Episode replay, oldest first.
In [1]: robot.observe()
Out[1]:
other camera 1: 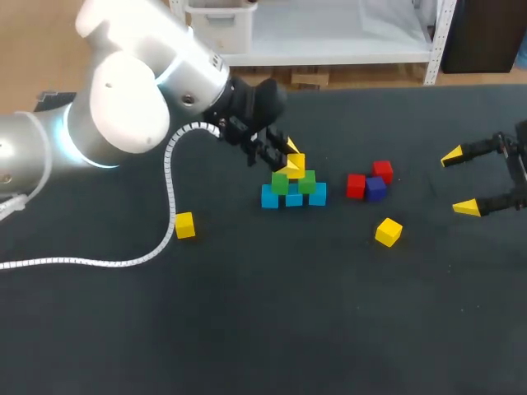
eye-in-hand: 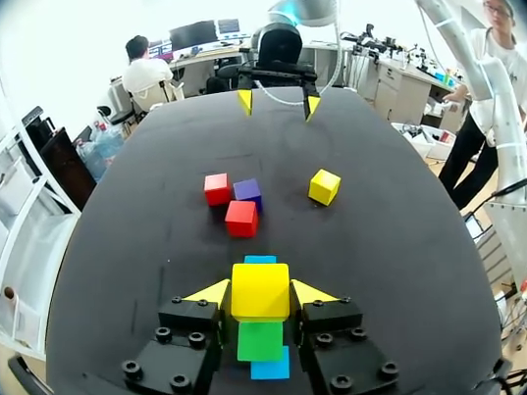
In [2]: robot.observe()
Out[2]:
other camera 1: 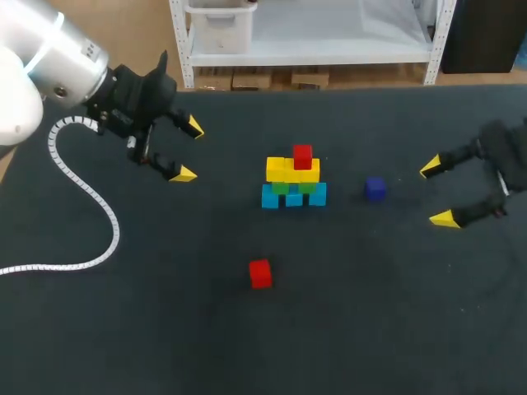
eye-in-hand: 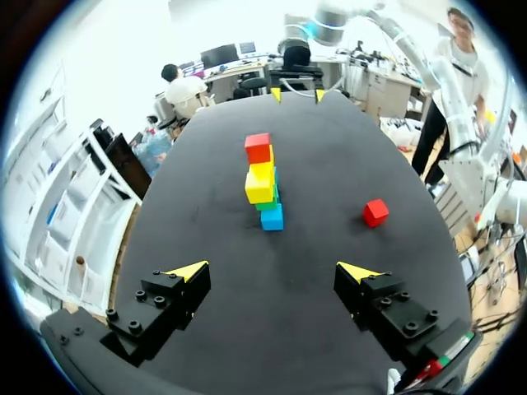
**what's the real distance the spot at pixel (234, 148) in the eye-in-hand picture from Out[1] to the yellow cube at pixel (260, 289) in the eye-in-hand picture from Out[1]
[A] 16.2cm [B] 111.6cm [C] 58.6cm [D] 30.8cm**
D

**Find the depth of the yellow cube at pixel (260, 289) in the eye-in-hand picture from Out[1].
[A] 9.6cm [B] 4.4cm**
A

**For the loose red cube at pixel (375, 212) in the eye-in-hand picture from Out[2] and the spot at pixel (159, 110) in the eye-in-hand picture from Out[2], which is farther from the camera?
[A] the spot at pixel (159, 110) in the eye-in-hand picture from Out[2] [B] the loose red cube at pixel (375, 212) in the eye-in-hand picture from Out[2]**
A

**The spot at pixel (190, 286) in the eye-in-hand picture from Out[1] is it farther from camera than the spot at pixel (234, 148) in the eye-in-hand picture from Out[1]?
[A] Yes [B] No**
B

